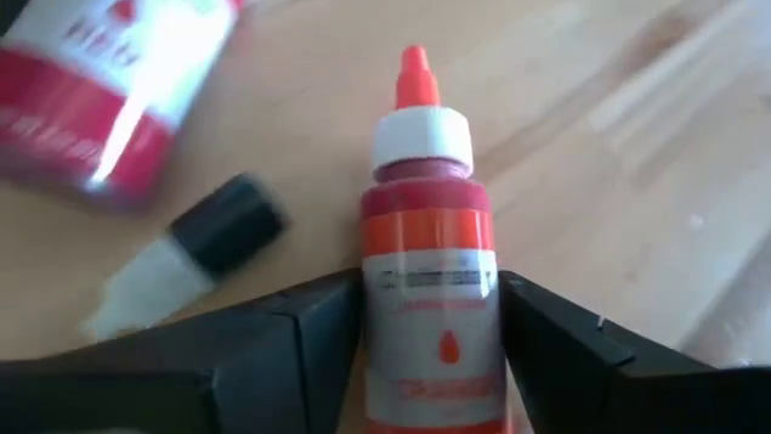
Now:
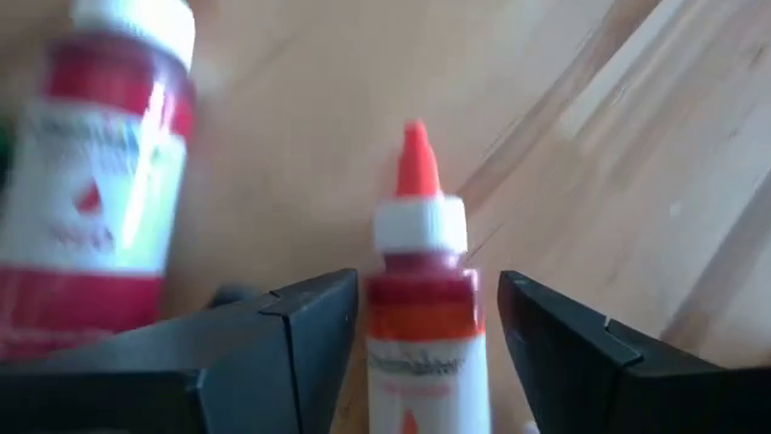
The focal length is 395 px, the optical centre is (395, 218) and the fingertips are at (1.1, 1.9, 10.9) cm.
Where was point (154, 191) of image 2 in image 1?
[192, 41]
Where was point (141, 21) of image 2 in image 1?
out of view
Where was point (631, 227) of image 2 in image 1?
[652, 231]
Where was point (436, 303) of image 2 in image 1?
[446, 207]
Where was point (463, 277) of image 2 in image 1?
[474, 185]
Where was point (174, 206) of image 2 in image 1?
[203, 78]
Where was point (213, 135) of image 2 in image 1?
[250, 43]
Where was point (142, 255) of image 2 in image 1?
[163, 100]
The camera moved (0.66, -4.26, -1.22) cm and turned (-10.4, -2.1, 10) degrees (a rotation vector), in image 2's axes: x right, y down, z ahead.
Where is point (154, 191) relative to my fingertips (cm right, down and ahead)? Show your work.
In image 1: (192, 41)
Lens distortion: small
With the camera's turn undone = (192, 41) rotated by (10.4, 2.1, -10) degrees = (156, -7)
Shift in y = -7 − 191 = -198 px
Pixels from centre = -7 − 218 = -225 px
Depth = (focal length × move down − pixels from centre × move ahead) ÷ shift = (395 × (-4.26) − (-225) × (-1.22)) ÷ (-198) = (-1682.7 − 274.5) ÷ (-198) = -1957.2 ÷ (-198) = 9.9 cm
Right of the camera = (x − centre x) × depth ÷ focal length = (154 − 395) × 9.9 ÷ 395 = -6.0 cm
Down from the camera = (y − centre y) × depth ÷ focal length = (191 − 218) × 9.9 ÷ 395 = -0.7 cm
From the fingertips = (right, down, depth) − fingertips = (-6.0, -0.7, 9.9) − (1.1, 1.9, 10.9) = (-7.1, -2.6, -1.0) cm
If I closed now, would that point be between the fingertips? no
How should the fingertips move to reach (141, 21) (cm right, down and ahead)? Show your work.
In image 1: out of view, so can't triangulate
Depth by eye ≈ 9.9 cm
Right of the camera = (x − centre x) × depth ÷ focal length = (141 − 395) × 9.9 ÷ 395 = -6.4 cm
Down from the camera = (y − centre y) × depth ÷ focal length = (21 − 218) × 9.9 ÷ 395 = -4.9 cm
From the fingertips = (right, down, depth) − fingertips = (-6.4, -4.9, 9.9) − (1.1, 1.9, 10.9) = (-7.5, -6.8, -1.0) cm
If I closed now, would that point be between the fingertips? no
